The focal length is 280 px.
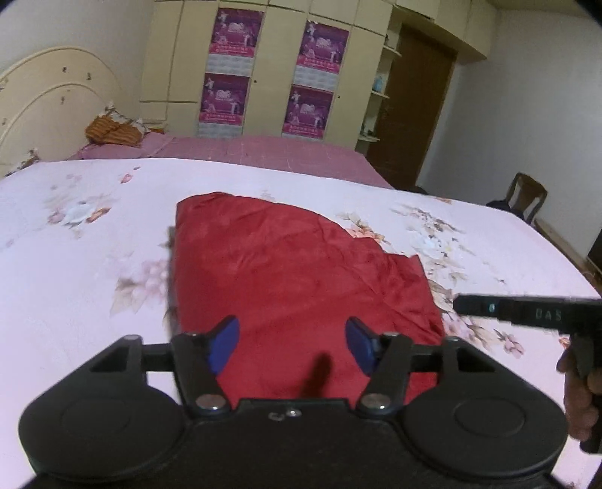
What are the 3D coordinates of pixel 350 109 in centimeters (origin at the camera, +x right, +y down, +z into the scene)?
(50.0, -137.3, 227.2)

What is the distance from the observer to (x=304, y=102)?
2186 mm

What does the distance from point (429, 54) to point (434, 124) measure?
918mm

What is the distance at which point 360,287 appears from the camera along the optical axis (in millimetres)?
241

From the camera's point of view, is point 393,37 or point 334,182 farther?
point 393,37

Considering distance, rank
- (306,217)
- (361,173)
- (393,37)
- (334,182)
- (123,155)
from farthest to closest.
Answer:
(393,37), (361,173), (123,155), (334,182), (306,217)

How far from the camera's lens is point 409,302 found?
0.809 feet

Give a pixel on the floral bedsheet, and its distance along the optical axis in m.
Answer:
[75, 263], 0.273 m

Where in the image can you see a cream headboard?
[45, 97]

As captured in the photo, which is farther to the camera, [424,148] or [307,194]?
[424,148]

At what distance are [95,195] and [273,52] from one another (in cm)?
218.0

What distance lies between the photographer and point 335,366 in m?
0.17

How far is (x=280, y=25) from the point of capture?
1.71m

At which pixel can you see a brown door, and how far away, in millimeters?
(414, 113), 2770 millimeters

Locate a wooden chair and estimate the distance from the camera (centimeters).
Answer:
(526, 196), 177.9 centimeters

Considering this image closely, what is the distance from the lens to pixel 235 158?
4.786ft

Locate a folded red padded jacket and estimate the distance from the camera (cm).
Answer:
(301, 271), 24.3 cm

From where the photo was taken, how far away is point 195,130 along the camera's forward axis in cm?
217.5

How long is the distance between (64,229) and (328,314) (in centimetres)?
40.2

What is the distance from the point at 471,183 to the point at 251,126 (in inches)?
91.60

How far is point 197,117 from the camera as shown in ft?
6.92

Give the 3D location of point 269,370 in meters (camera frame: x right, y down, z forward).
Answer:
(-0.017, 0.071, 0.169)
